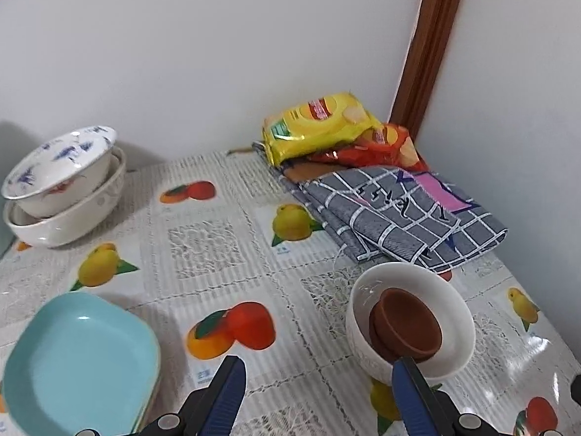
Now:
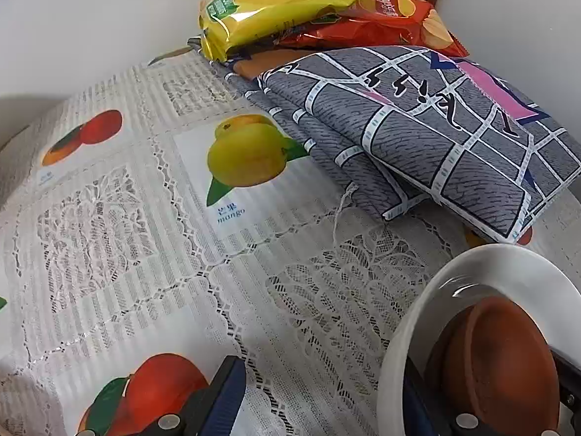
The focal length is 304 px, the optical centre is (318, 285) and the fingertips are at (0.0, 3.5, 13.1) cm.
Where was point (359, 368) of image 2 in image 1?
[340, 321]
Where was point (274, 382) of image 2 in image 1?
[300, 319]
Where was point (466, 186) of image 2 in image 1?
[393, 241]
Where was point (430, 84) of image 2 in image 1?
[394, 192]
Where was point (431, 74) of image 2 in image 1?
[396, 186]
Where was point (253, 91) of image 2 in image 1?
[295, 190]
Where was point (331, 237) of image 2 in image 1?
[331, 267]
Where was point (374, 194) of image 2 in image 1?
[353, 248]
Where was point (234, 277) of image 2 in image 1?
[285, 278]
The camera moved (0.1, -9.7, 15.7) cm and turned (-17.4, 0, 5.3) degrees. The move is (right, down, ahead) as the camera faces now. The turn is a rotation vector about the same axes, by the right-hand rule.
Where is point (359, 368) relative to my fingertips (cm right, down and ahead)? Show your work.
Match in image 1: (340, 321)
Lens distortion: small
Corrected for the turn = (340, 321) rotated by (17.4, 0, -5.3) degrees = (339, 226)
Shift in y = 226 - 368 = -142 px
Pixels from centre = 226 - 285 = -59 px
Depth = (focal length * move down - pixels from centre * move ahead) / shift = (304 * (-9.7) - (-59) * 15.7) / (-142) = (-2948.8 - (-926.3)) / (-142) = -2022.5 / (-142) = 14.2 cm
Right of the camera = (x - centre x) * depth / focal length = (359 - 318) * 14.2 / 304 = 1.9 cm
Down from the camera = (y - centre y) * depth / focal length = (368 - 285) * 14.2 / 304 = 3.9 cm
Offset = (right, down, depth) - fingertips = (1.9, 3.9, 14.2) - (0.0, 3.5, 13.1) = (1.9, 0.4, 1.1) cm
Between the fingers? maybe
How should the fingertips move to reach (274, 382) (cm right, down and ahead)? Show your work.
Match in image 1: (300, 319)
Lens distortion: small
Corrected for the turn = (300, 319) rotated by (17.4, 0, -5.3) degrees = (299, 227)
Shift in y = 227 - 382 = -155 px
Pixels from centre = 227 - 285 = -58 px
Depth = (focal length * move down - pixels from centre * move ahead) / shift = (304 * (-9.7) - (-58) * 15.7) / (-155) = (-2948.8 - (-910.6)) / (-155) = -2038.2 / (-155) = 13.1 cm
Right of the camera: about -2.0 cm
Down from the camera: about 4.4 cm
Offset = (right, down, depth) - fingertips = (-2.0, 4.4, 13.1) - (0.0, 3.5, 13.1) = (-2.0, 0.9, 0.0) cm
Between the fingers? yes
